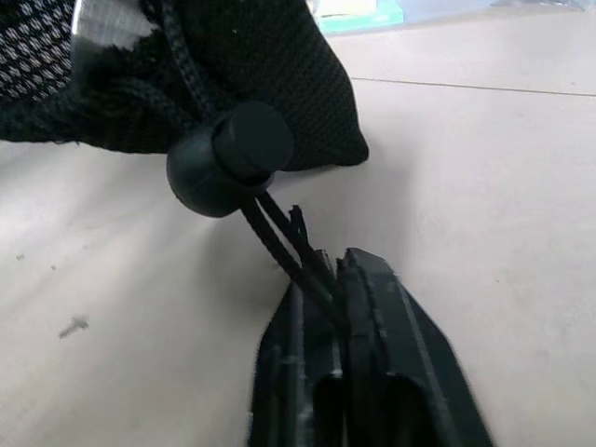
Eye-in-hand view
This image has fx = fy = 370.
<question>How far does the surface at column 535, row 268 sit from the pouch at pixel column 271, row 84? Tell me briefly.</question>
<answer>About 0.090 m apart.</answer>
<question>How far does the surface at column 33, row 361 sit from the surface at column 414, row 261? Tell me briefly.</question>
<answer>About 0.120 m apart.</answer>
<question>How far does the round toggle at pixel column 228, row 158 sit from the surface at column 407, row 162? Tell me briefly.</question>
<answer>About 0.103 m apart.</answer>
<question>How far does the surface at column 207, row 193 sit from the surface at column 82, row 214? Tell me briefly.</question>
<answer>About 0.128 m apart.</answer>
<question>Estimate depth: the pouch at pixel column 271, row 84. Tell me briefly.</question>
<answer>0.103 m or so.</answer>
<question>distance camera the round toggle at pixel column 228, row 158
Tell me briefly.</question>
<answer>Close to 0.063 m.</answer>
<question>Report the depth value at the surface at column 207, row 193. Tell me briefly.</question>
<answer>0.069 m from the camera.</answer>
